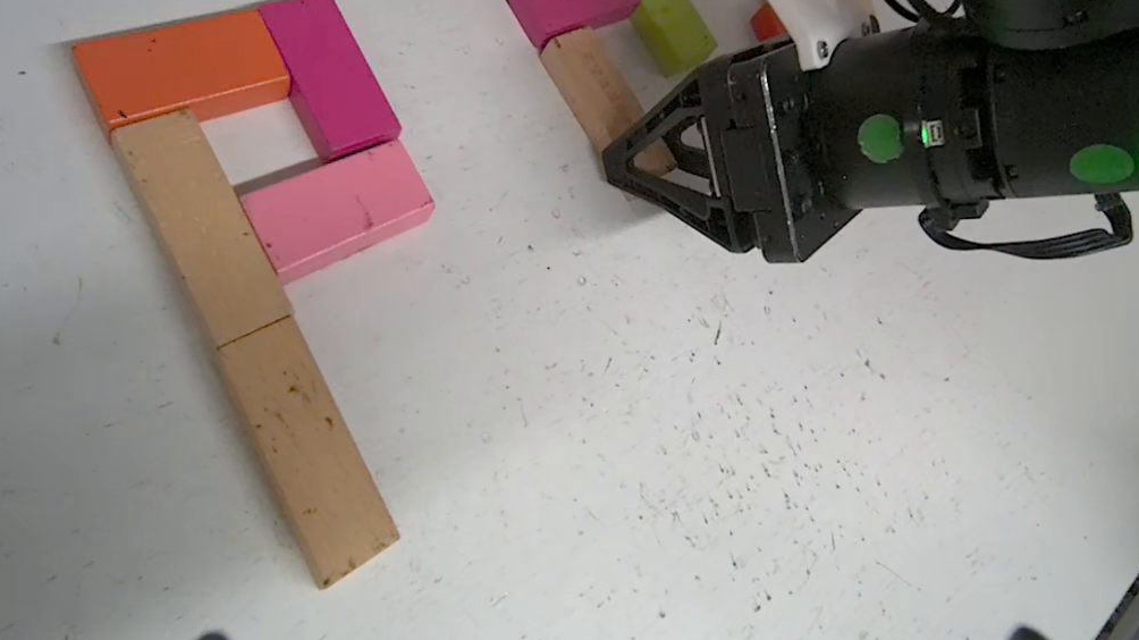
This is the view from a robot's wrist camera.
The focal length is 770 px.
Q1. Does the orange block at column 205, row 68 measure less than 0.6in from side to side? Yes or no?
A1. no

